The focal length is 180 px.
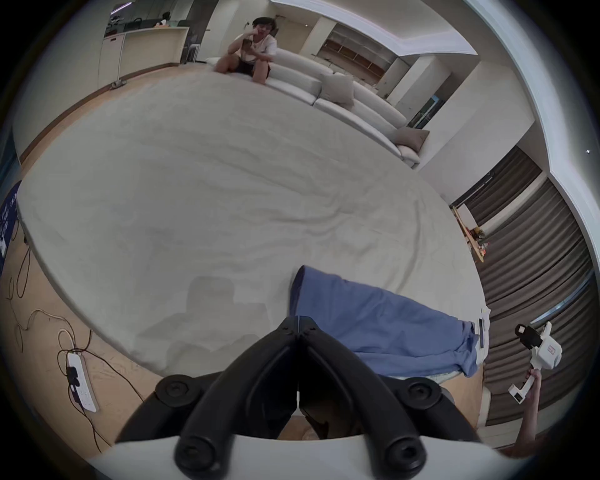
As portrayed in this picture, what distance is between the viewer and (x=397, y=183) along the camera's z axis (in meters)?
0.604

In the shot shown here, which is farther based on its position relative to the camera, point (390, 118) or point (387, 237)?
point (390, 118)

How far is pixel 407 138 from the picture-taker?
1.623m

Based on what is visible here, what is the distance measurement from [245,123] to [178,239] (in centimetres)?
35.6

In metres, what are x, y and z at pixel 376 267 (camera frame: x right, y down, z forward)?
(0.141, 0.049, 0.307)

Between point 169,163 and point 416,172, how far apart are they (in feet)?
7.291

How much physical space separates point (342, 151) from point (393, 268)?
396mm

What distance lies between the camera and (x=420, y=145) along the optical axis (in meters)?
1.592

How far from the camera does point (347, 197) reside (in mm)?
378

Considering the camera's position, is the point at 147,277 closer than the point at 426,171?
Yes

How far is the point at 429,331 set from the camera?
269 millimetres

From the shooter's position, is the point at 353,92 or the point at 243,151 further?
the point at 353,92

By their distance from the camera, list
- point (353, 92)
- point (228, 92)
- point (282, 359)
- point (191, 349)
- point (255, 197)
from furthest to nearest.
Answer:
point (353, 92) → point (228, 92) → point (255, 197) → point (191, 349) → point (282, 359)

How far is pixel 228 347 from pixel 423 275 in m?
0.448

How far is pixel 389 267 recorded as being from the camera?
32.6 cm

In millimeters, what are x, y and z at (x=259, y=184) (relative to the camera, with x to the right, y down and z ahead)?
(-68, -95, 284)

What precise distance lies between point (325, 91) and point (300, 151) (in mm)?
1964

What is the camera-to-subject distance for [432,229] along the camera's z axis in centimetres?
56.2

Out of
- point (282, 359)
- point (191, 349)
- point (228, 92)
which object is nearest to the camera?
point (282, 359)

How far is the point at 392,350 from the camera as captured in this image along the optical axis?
226 millimetres

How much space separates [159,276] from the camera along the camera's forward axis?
0.156 m

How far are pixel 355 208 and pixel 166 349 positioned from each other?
0.397 meters

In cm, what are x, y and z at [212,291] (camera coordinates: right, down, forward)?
(-9.8, 5.6, 17.8)
